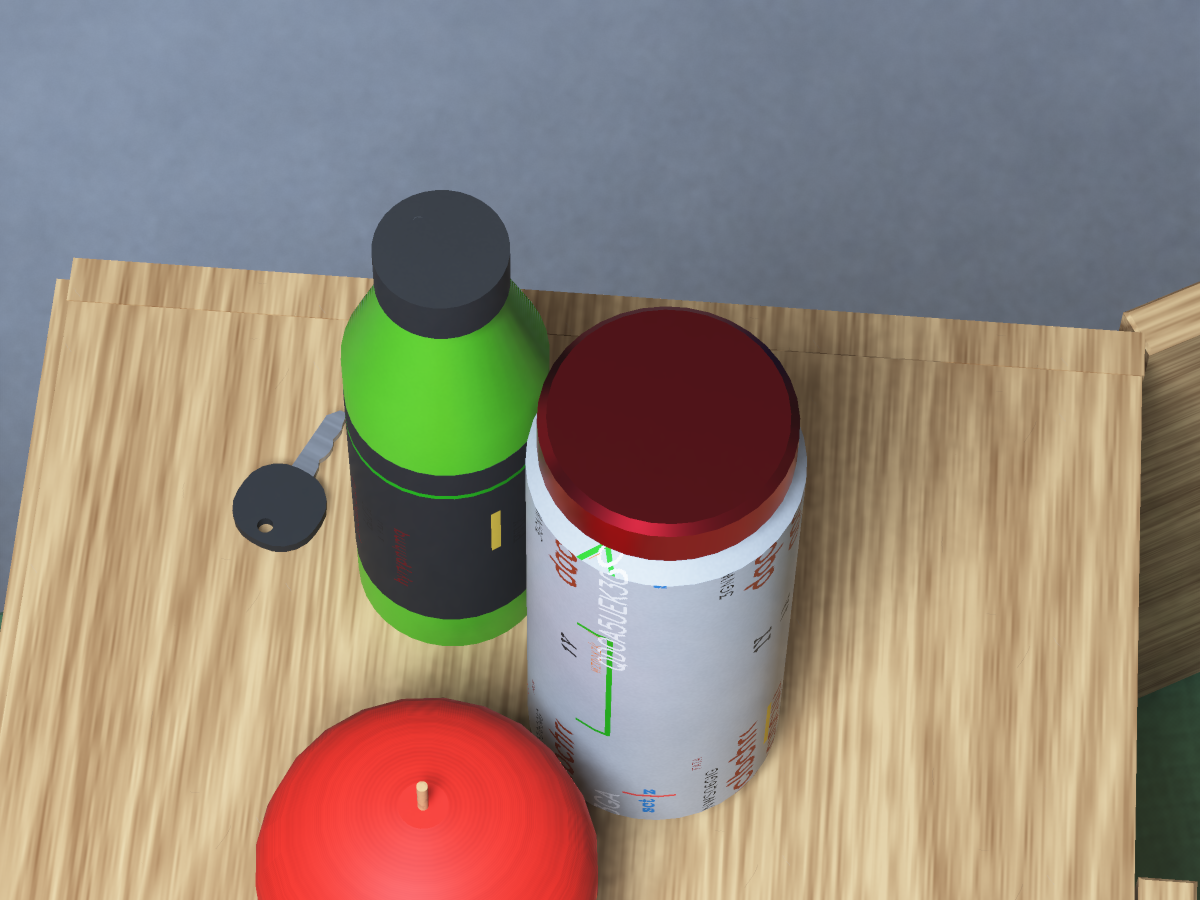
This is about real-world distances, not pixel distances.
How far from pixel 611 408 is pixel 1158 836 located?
0.424m

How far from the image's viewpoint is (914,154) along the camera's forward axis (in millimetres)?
2246

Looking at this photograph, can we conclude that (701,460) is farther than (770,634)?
No

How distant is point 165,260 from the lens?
7.247 feet

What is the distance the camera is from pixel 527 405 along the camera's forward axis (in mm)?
941

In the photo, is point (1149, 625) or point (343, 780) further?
point (1149, 625)

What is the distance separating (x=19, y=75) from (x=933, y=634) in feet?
4.326

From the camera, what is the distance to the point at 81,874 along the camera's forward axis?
3.271ft

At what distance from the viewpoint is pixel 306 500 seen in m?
1.042

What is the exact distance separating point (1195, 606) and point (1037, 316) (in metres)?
0.974

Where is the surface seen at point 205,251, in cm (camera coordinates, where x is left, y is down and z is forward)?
(20.7, -10.4, 221.2)

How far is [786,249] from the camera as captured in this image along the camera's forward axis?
2216mm

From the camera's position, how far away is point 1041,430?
1.057 meters

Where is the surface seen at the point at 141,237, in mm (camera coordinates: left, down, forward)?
(241, -112, 2216)

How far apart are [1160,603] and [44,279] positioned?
1091 millimetres

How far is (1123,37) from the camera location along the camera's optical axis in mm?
2283

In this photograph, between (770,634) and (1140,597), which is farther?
(1140,597)
